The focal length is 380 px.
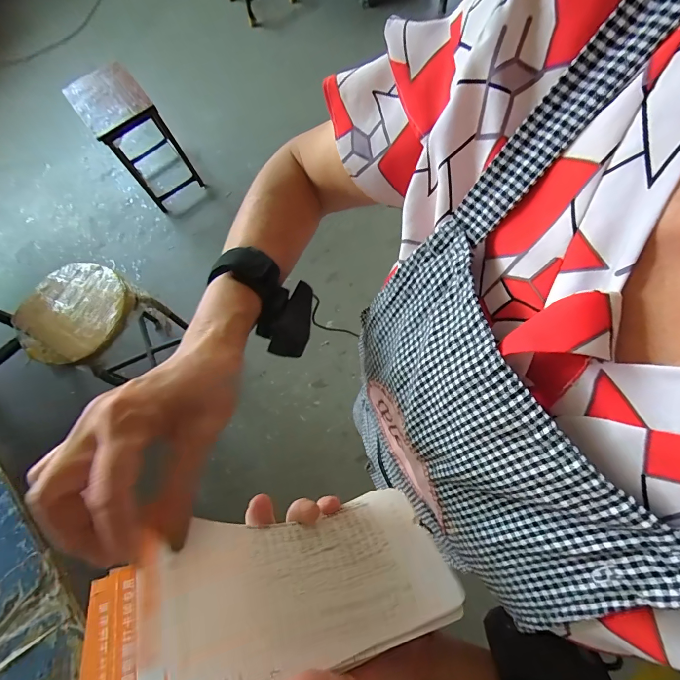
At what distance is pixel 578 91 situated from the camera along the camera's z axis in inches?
6.47

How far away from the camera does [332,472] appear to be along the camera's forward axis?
121.7 centimetres

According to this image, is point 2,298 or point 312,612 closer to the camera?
point 312,612

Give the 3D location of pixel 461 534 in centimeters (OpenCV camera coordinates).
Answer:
(7.1, 11.4, 22.1)

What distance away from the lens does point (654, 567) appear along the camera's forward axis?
15.0 cm

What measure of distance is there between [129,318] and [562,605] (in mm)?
1104

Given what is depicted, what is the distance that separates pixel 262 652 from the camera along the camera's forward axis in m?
0.180

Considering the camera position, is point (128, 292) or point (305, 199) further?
point (128, 292)

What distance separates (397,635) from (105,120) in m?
1.709

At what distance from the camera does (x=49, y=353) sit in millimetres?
964

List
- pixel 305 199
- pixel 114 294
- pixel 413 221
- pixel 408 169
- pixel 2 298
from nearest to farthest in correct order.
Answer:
pixel 413 221 → pixel 408 169 → pixel 305 199 → pixel 114 294 → pixel 2 298

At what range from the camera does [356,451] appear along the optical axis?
1.248 metres

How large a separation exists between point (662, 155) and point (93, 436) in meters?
0.277

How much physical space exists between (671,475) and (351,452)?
115.9 cm

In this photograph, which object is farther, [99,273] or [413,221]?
[99,273]

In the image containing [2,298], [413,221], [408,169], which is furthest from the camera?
[2,298]

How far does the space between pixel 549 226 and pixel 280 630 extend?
0.778ft

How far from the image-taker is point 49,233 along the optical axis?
169.2 cm

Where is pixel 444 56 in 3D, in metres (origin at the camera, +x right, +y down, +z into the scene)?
(0.058, -0.157, 0.209)

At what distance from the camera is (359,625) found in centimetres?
20.9

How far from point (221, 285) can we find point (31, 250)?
190.0cm

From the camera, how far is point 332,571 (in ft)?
0.769

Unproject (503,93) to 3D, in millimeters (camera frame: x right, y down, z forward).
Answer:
(77, -116, 178)
